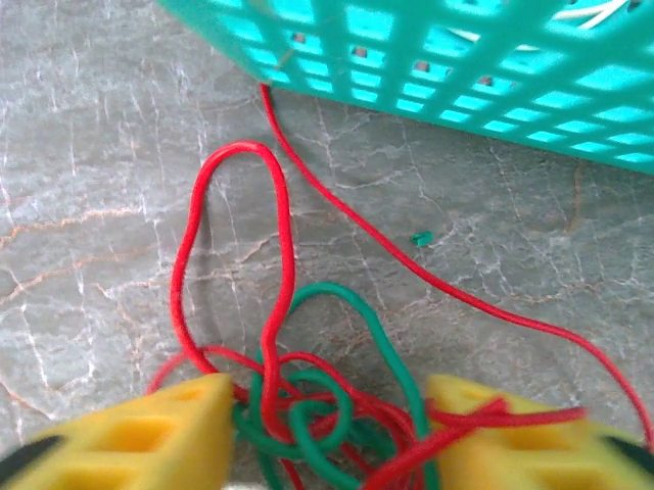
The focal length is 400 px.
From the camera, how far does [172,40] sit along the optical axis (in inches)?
4.53

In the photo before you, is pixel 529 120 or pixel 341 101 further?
pixel 341 101

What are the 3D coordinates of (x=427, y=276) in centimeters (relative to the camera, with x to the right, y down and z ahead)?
(2.6, 0.9, 10.7)

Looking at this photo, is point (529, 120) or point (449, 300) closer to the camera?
point (529, 120)

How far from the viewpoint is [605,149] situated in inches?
3.51

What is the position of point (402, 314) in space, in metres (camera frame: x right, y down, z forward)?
(0.019, 0.020, 0.107)

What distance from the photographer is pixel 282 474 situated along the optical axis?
0.337ft

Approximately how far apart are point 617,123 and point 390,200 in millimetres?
54

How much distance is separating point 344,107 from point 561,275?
7.5 centimetres

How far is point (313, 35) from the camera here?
62 mm

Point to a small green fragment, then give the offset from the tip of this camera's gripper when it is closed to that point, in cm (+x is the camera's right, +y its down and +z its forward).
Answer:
[421, 238], offset (2.4, -3.6, 1.4)

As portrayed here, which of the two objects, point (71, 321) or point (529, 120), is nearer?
point (529, 120)

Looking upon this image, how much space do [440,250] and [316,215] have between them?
3.5cm

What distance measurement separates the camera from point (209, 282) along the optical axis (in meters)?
0.108

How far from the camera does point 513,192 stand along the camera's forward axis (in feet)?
0.359

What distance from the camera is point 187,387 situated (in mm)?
82

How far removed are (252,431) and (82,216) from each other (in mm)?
75

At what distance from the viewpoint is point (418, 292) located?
10.7cm

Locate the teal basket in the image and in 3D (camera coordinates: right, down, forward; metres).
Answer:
(461, 71), at (0.020, -0.027, 0.062)

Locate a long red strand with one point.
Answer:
[450, 291]
